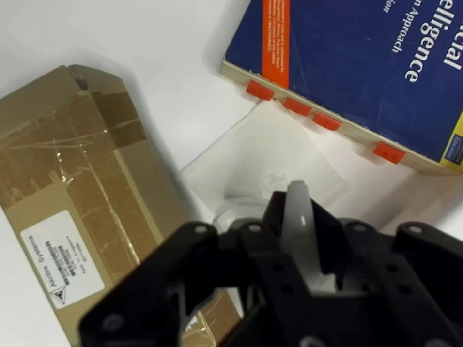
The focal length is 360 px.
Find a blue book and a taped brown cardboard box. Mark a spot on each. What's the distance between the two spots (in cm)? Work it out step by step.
Blue book: pixel (359, 76), depth: about 32.2 cm
Taped brown cardboard box: pixel (69, 163), depth: about 29.9 cm
Difference across the image: about 26.6 cm
Depth difference = 32.2 - 29.9 = 2.3 cm
Distance = sqrt(difference across the image^2 + depth difference^2) = sqrt(26.6^2 + 2.3^2) = 26.7 cm
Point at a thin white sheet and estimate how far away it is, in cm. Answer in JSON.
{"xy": [259, 148], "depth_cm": 36.2}
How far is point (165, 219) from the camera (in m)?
0.31
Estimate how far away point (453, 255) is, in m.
0.11
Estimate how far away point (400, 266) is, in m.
0.10
